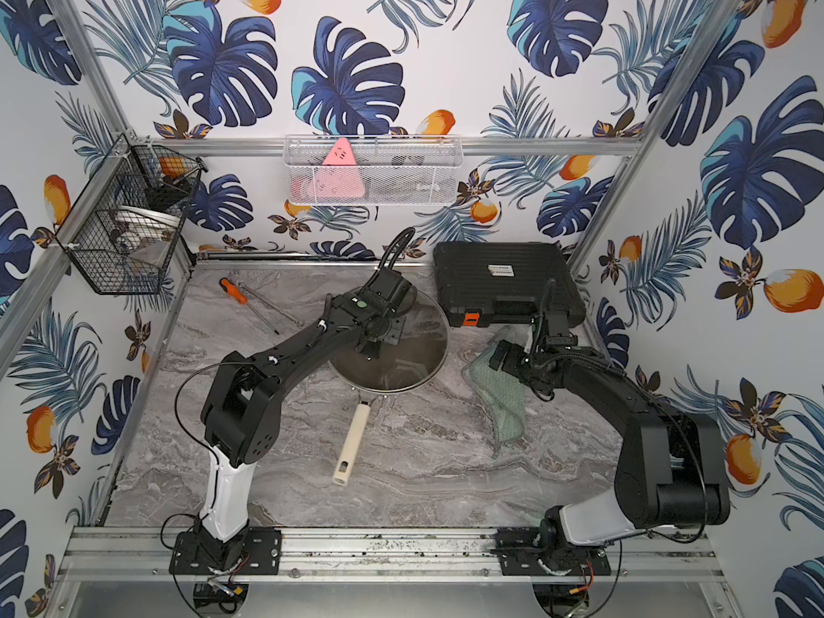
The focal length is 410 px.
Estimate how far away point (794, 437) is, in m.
0.616
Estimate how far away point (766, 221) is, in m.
0.671
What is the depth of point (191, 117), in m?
0.913
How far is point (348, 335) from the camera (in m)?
0.617
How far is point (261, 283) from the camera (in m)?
1.202
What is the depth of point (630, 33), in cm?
78.7
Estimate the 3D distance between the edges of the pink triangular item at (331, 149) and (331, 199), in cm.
10.7
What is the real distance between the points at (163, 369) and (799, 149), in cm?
128.9
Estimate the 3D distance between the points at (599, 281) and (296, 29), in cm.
98.8
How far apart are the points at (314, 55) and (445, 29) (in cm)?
25.7
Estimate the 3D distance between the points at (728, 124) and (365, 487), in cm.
97.5
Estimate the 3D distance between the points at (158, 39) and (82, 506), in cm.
93.9
